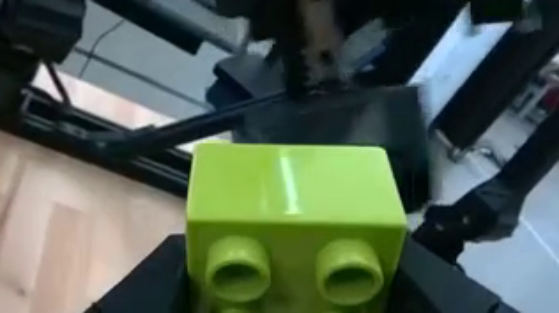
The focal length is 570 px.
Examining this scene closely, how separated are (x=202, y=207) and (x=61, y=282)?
1.408 ft

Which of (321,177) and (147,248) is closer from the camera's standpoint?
(321,177)

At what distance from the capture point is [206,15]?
1081mm

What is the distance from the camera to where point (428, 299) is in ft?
0.255

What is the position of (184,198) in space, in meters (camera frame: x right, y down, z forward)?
(-0.112, 0.050, 0.663)

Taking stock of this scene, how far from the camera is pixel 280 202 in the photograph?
0.083m

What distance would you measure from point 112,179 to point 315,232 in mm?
568

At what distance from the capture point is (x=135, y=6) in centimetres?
97.3

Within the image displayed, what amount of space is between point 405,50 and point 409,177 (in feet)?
1.407

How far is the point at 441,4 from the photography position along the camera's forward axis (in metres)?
0.203

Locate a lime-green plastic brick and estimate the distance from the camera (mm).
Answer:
(290, 244), 82 mm

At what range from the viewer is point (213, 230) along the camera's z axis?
3.18 inches

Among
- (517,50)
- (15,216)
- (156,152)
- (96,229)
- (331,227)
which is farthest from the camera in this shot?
(517,50)

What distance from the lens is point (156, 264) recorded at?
3.48 inches

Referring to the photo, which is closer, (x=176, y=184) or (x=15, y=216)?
(x=15, y=216)

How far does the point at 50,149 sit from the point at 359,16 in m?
0.482

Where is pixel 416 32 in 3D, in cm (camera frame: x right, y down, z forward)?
(13.6, -12.5, 59.4)

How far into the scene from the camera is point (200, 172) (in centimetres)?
8.8
